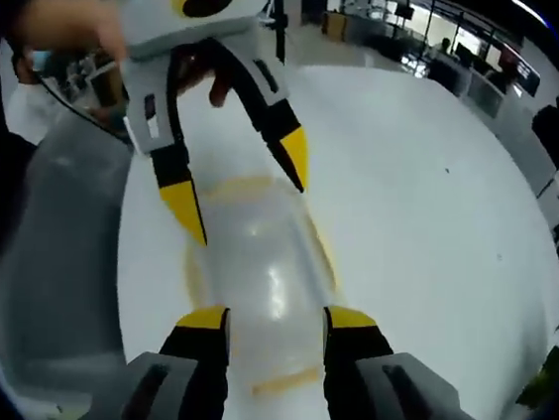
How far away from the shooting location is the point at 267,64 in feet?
0.37

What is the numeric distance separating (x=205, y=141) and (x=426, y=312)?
0.43 m

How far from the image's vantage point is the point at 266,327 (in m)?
0.20

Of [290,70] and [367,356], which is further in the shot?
[290,70]

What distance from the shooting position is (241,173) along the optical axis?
0.30 metres

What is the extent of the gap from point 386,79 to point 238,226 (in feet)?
2.26

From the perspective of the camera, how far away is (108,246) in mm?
243

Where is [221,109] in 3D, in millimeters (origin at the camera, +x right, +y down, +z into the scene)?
(-122, -213, 398)

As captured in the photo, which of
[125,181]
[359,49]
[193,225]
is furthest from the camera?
[359,49]

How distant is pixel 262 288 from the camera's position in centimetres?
21.9

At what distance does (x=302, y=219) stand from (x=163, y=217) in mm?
193

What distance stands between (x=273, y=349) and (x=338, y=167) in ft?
0.87

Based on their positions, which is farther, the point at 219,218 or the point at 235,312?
the point at 219,218

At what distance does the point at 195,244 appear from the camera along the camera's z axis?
9.62 inches

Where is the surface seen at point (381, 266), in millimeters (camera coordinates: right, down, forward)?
(125, 69, 230)

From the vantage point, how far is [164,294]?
0.21 metres

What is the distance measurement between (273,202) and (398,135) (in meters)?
0.31

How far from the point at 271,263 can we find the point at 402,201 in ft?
0.71

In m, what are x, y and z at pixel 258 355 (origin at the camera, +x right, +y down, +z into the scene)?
(-0.021, 0.151, 0.179)

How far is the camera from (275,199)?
280mm

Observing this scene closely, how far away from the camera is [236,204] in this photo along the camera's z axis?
0.902ft

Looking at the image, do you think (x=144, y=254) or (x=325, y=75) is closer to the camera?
(x=144, y=254)

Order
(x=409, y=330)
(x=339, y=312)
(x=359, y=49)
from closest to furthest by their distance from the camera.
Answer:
1. (x=339, y=312)
2. (x=409, y=330)
3. (x=359, y=49)
